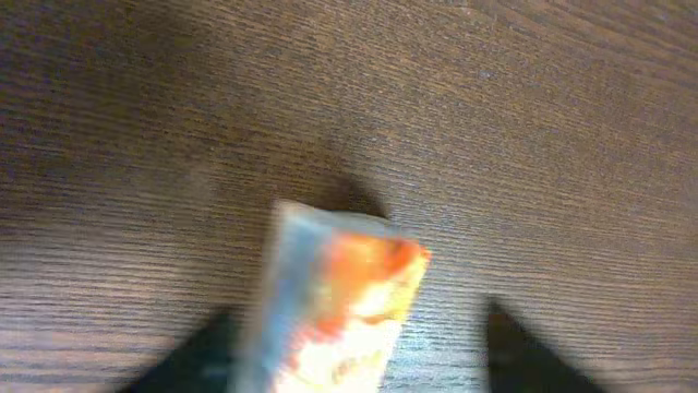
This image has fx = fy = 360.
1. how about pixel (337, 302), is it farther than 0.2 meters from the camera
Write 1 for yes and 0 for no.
0
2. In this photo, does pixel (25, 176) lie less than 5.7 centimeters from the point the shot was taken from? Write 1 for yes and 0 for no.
0
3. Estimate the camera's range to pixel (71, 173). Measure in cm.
10 centimeters
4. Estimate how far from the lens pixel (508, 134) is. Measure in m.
0.15 meters
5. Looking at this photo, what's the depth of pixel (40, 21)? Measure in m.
0.10 meters
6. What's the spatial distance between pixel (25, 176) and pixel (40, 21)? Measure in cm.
4 centimeters
